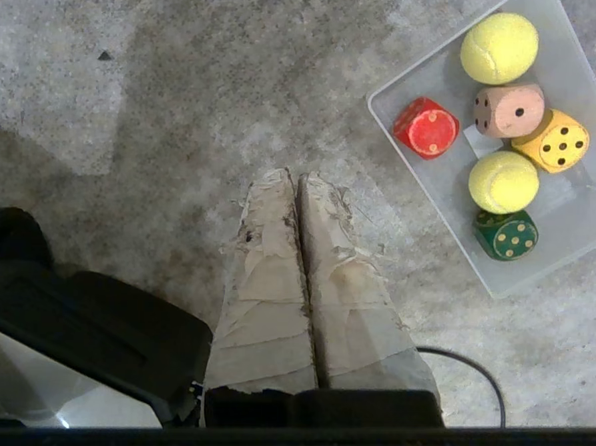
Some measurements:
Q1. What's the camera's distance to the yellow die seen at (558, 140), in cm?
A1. 42 cm

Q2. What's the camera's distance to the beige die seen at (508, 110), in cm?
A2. 41 cm

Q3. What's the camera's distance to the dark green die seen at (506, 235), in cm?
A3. 46 cm

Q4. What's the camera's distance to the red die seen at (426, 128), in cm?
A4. 42 cm

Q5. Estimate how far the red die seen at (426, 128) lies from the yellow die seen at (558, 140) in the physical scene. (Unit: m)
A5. 0.13 m

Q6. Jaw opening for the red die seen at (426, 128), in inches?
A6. 2 in

